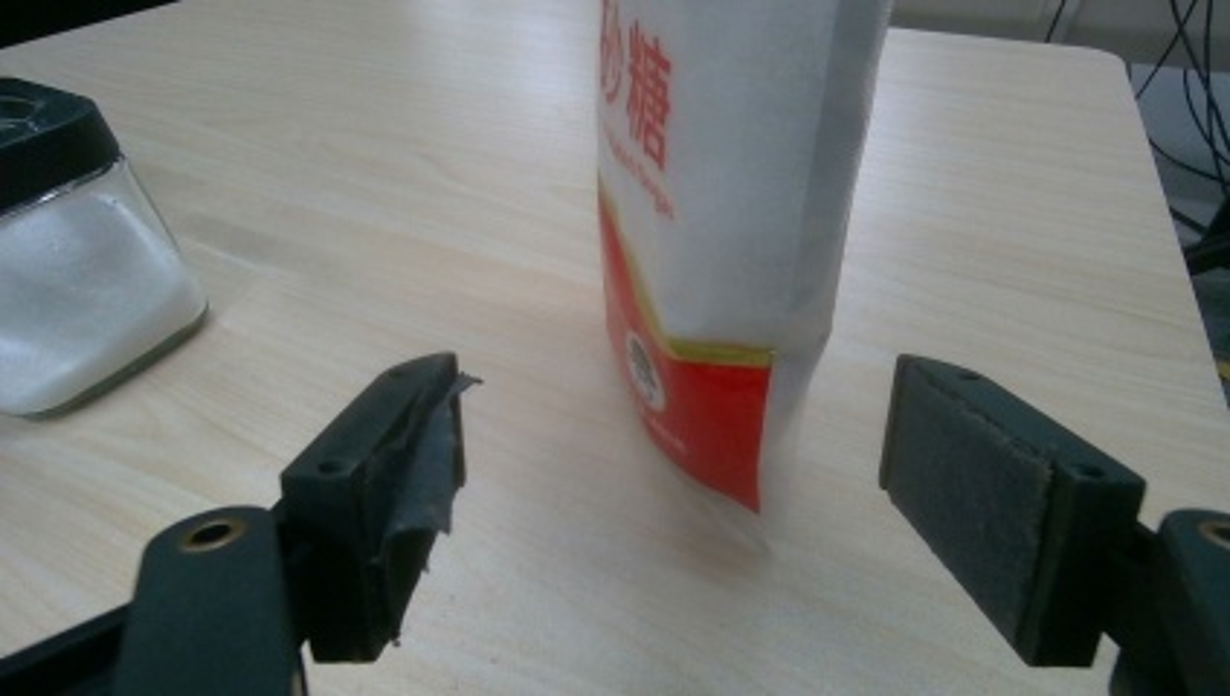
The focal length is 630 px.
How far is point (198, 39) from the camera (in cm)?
50.8
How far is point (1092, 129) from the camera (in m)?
0.359
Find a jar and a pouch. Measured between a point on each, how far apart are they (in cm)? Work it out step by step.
Jar: pixel (79, 274), depth ~ 19.6 cm
Pouch: pixel (712, 218), depth ~ 11.4 cm
Difference in the image plane ~ 18.5 cm
Depth difference = 19.6 - 11.4 = 8.2 cm
Straight-line distance = sqrt(difference in the image plane**2 + depth difference**2) = sqrt(18.5**2 + 8.2**2) = 20.2 cm
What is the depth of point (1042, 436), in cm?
7.2
